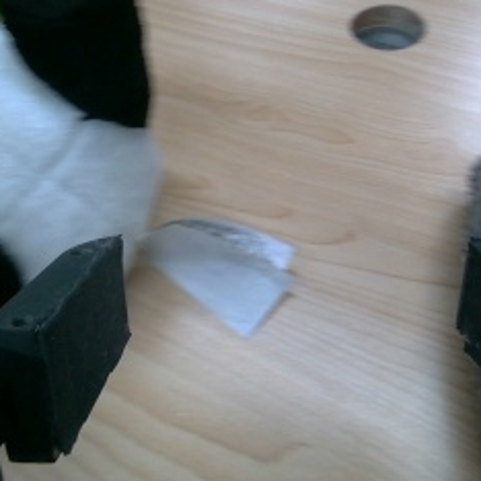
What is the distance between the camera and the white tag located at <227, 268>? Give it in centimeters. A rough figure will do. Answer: 22 centimeters.
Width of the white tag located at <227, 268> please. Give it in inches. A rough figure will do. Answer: 2 inches.
